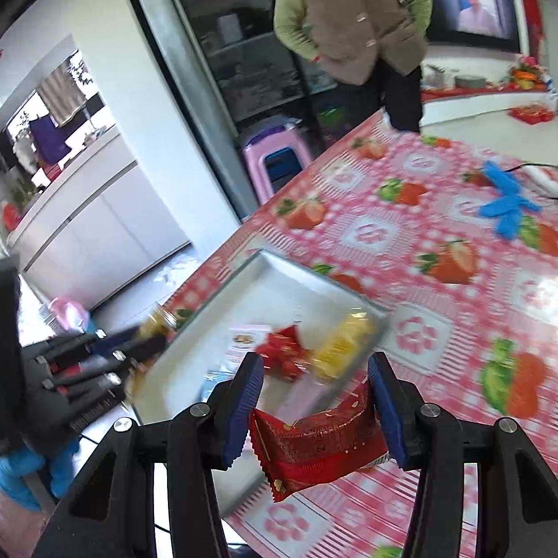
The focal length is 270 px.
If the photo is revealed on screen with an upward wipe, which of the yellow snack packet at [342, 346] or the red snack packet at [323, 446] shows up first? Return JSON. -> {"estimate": "the red snack packet"}
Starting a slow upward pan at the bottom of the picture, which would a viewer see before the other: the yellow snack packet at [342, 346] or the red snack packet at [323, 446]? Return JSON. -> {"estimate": "the red snack packet"}
